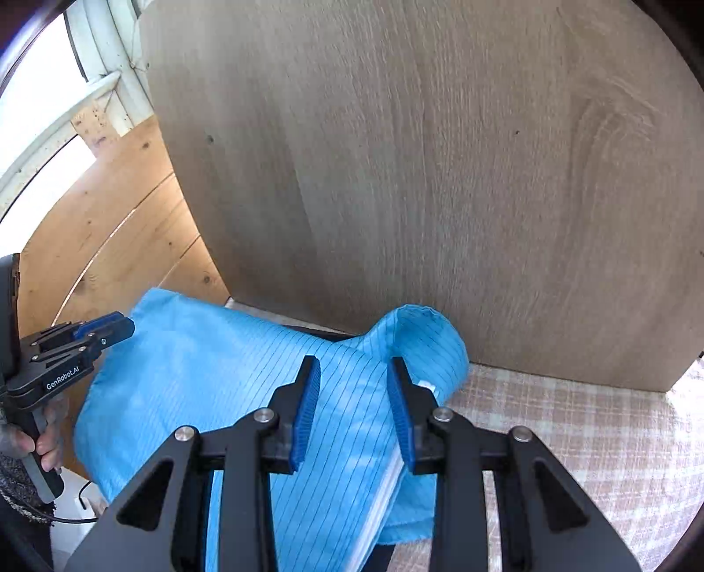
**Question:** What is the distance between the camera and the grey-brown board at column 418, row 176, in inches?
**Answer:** Approximately 5.2 in.

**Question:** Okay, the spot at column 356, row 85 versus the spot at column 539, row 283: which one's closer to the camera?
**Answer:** The spot at column 356, row 85.

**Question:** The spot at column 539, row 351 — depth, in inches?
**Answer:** Approximately 6.7 in.

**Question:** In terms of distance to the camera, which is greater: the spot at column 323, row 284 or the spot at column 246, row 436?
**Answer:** The spot at column 323, row 284.

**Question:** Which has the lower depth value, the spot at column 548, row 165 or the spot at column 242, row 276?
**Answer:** The spot at column 548, row 165.

